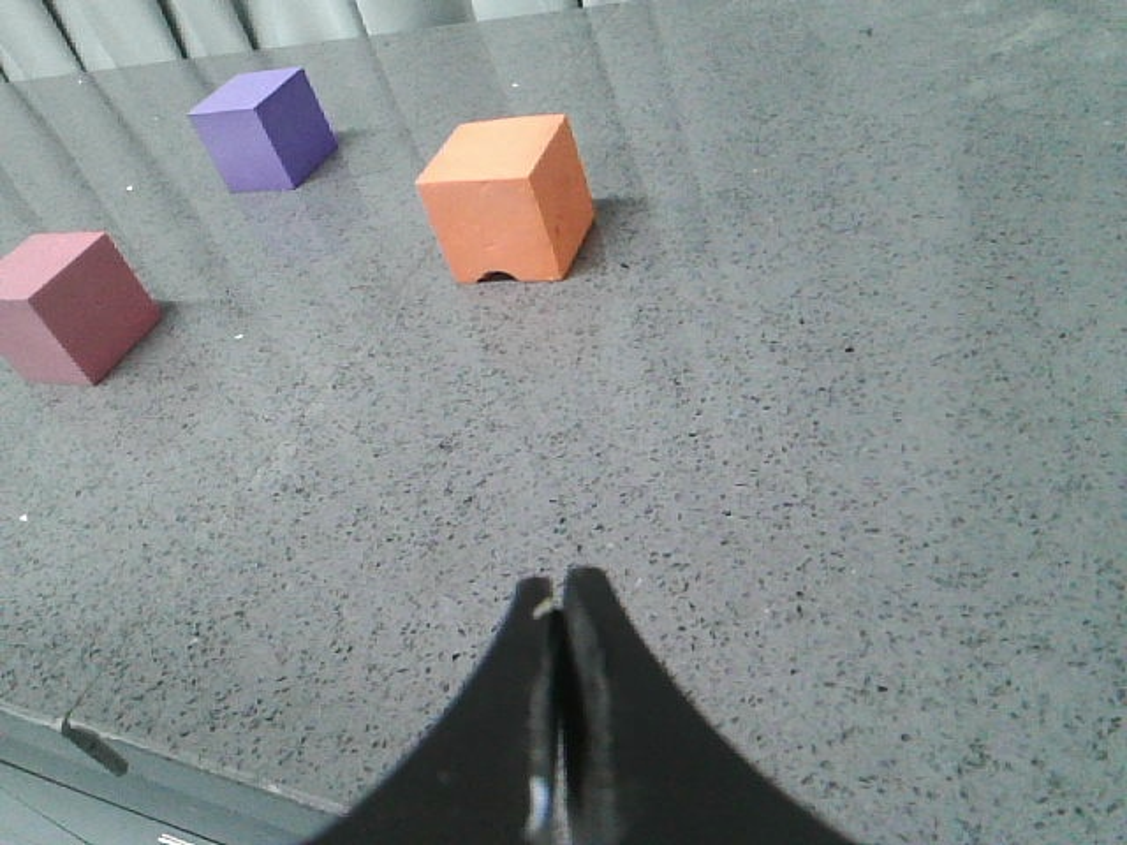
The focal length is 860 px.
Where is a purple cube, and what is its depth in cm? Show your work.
Position in the image: (265, 131)
Edge pixels: (238, 76), (293, 187)
Apparent size = sqrt((293 - 238)**2 + (187 - 76)**2) = 124 px
True size ~ 8.6 cm
Depth = focal length * true size / apparent size = 860 * 8.6 / 124 = 59.6 cm
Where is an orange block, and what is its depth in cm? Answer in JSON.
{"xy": [502, 189], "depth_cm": 40.5}
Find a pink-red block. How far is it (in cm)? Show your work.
Position in the image: (76, 308)
Edge pixels: (80, 233), (80, 382)
Apparent size = 382 - 233 = 149 px
True size ~ 8.0 cm
Depth = focal length * true size / apparent size = 860 * 8.0 / 149 = 46.2 cm
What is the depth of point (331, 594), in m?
0.321
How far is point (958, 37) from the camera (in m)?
0.518
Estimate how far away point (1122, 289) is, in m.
0.335
